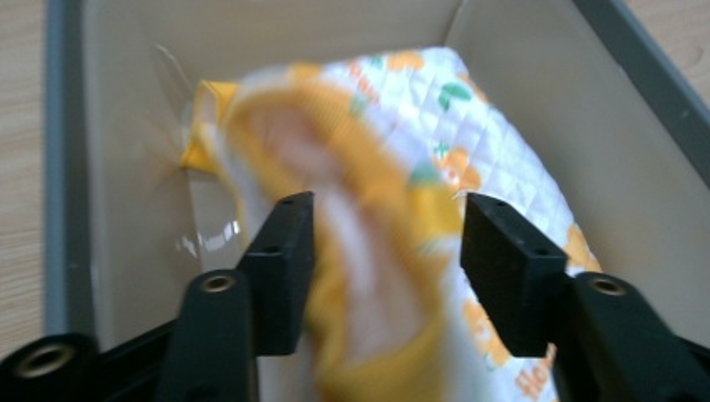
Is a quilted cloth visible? Yes.
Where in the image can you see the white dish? No white dish in this image.
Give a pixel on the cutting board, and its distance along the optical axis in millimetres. Cutting board not visible.
